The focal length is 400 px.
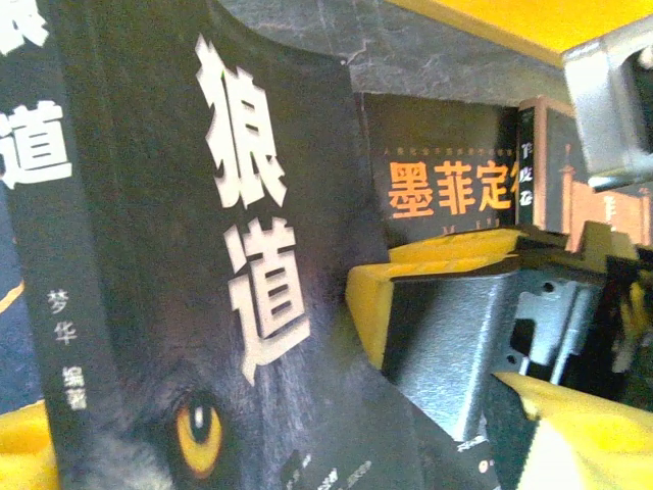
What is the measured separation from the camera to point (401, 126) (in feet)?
0.636

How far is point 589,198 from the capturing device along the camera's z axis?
243mm

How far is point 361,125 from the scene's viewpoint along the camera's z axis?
18.4 cm

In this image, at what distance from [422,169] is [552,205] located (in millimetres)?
85

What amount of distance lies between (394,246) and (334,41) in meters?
0.104

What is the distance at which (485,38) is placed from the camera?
0.246 meters

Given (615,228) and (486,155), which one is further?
(615,228)

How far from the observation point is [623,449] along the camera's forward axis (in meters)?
0.066

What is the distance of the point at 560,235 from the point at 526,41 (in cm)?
16.1

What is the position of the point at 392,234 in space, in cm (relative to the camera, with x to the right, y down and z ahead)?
(3.3, -0.5, 18.9)

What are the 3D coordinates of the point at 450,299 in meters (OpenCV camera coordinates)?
(0.038, 0.016, 0.119)

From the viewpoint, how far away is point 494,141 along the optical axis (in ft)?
0.736

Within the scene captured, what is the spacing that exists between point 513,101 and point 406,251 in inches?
6.13

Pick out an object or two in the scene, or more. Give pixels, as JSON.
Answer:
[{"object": "wolf-face book", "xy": [204, 255]}]

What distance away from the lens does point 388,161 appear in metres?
0.189

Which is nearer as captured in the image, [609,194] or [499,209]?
[499,209]

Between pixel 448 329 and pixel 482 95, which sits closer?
pixel 448 329

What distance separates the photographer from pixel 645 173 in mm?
102
